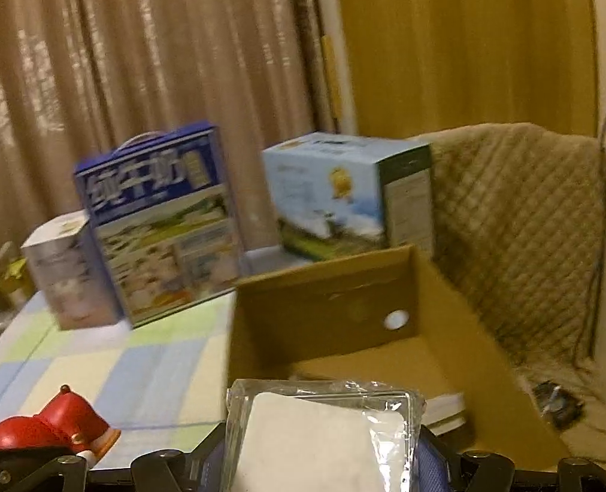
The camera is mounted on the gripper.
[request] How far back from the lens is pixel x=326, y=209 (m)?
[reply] 0.699 m.
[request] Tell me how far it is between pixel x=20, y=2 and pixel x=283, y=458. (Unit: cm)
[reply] 198.8 cm.
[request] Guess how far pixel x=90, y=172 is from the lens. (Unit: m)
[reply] 0.598 m.
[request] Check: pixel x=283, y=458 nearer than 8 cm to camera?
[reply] Nope.
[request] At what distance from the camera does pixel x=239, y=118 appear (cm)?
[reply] 157.1 cm.
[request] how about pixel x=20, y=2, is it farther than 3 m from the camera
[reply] Nope.
